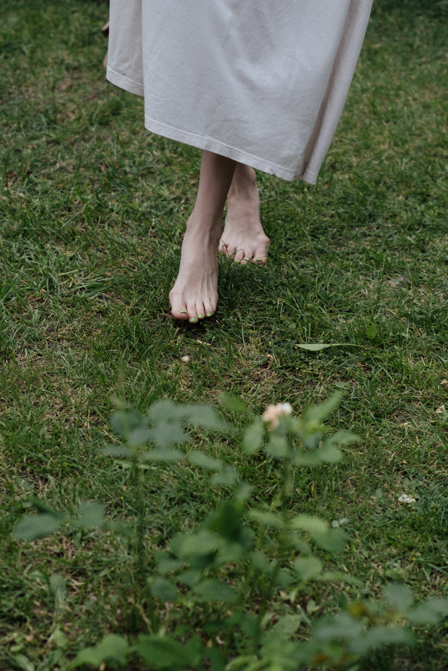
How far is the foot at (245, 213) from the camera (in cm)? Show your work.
Opposite edges: (251, 167), (235, 261)
Actual size: about 19.0 cm
Size in pixels = sqrt((251 - 235)^2 + (261 - 167)^2) = 95 px
Focal length: about 990 px
Distance from the camera = focal length * actual size / size in pixels = 990 * 19.0 / 95 = 198.0 cm
